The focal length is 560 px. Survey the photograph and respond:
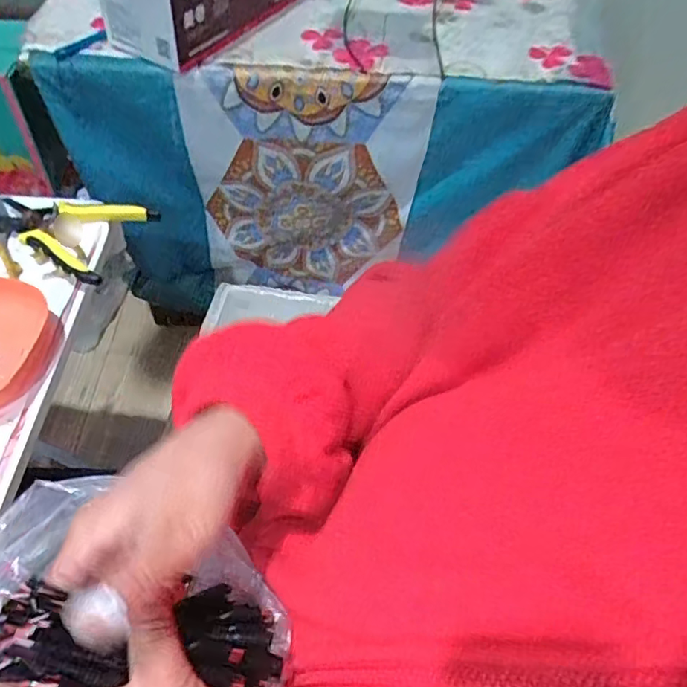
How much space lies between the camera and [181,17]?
0.673 meters

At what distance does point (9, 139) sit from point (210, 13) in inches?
16.42

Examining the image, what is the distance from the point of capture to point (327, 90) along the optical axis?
2.417 ft

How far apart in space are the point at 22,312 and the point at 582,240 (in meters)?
0.433

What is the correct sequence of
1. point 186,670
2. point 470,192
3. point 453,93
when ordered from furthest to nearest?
point 470,192
point 453,93
point 186,670

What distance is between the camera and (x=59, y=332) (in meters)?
0.478

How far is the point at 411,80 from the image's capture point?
2.433 ft

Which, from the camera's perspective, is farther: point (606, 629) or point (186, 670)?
point (186, 670)

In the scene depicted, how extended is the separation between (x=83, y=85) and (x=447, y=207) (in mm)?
500

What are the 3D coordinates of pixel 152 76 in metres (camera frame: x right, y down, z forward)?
(-0.236, -0.310, 0.721)

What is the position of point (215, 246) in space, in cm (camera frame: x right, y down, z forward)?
(-22.0, -15.2, 95.7)

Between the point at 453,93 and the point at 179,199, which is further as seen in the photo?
the point at 179,199

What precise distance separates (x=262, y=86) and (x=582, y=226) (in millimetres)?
563

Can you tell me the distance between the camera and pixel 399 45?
0.760 meters

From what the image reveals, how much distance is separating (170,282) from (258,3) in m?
0.415

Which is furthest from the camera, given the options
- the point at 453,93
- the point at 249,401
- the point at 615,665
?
the point at 453,93

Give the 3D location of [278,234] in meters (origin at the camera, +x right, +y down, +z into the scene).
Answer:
(-0.112, -0.163, 0.935)

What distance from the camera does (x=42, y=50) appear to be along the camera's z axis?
28.24 inches

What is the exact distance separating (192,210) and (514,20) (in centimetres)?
48.7

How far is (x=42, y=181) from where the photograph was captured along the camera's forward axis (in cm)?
95.5

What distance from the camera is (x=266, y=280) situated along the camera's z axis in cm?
101.7

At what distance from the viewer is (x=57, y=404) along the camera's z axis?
1.016 meters

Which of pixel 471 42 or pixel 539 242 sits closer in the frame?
pixel 539 242
